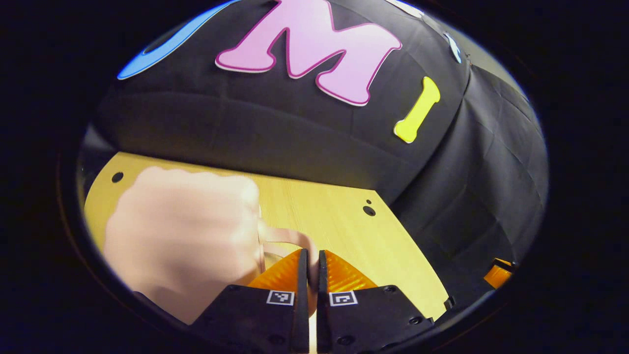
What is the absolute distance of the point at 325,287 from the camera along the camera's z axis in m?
0.074

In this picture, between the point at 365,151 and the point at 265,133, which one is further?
the point at 365,151

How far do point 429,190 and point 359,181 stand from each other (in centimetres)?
44.5

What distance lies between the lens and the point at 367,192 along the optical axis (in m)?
0.669

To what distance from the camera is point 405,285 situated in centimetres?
30.6

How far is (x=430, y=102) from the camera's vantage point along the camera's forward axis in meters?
0.382

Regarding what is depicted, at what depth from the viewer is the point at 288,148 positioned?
402 millimetres

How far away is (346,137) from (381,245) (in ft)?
1.245

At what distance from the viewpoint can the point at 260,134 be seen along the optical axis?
343 mm

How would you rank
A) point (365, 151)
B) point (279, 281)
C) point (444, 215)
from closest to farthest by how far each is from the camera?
point (279, 281) < point (365, 151) < point (444, 215)

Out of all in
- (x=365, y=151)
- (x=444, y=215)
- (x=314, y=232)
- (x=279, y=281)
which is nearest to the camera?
(x=279, y=281)

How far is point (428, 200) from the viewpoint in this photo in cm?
70.3

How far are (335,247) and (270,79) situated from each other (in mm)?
452

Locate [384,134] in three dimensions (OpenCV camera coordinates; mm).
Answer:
(205, -159, 442)

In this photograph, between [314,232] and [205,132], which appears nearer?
[205,132]

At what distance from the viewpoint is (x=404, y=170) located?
64.0 centimetres

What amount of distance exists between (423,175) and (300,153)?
26.36 inches

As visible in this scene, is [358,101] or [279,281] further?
[358,101]

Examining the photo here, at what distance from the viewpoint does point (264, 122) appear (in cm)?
31.7

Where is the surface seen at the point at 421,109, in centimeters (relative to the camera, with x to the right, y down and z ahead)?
(35.1, -27.1, 40.1)

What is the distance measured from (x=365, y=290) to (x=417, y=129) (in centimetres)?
60.3

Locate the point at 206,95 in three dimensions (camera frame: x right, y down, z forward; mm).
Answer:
(-221, -193, 211)

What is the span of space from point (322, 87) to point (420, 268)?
0.683 m
